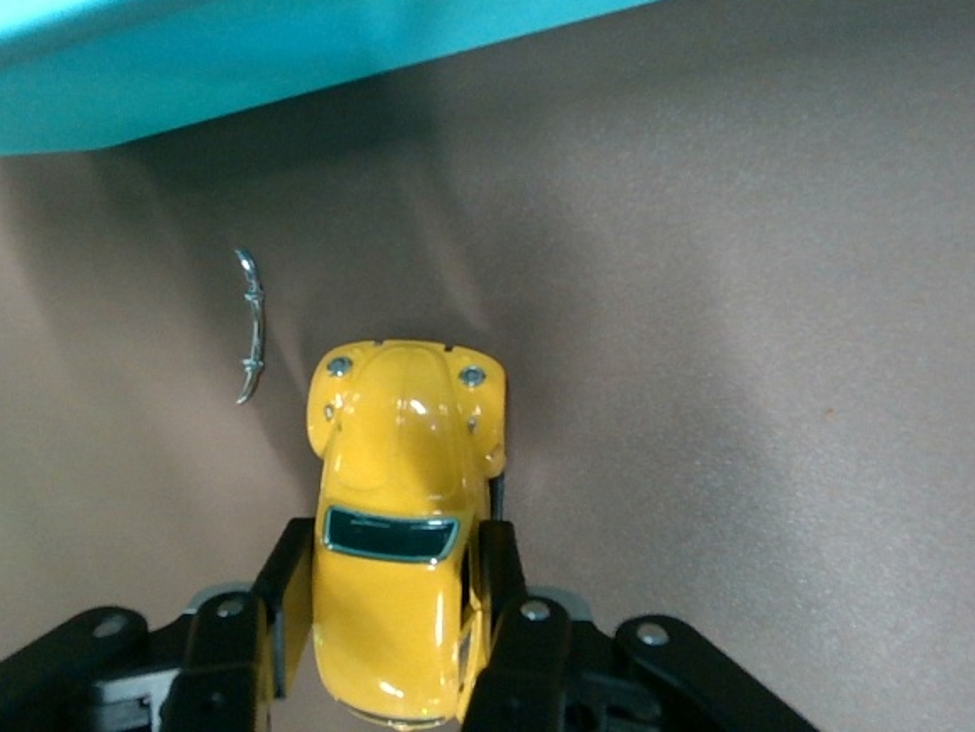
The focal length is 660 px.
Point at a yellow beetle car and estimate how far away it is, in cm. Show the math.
Position in the image: (407, 415)
Edges: (316, 534), (476, 534)
Span in pixels = 476 - 316 = 160 px
Real span: about 3.6 cm
Depth = focal length * real span / span in pixels = 660 * 3.6 / 160 = 14.8 cm
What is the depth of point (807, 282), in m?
0.147
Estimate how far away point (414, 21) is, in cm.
11.3
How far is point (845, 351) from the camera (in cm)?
14.9
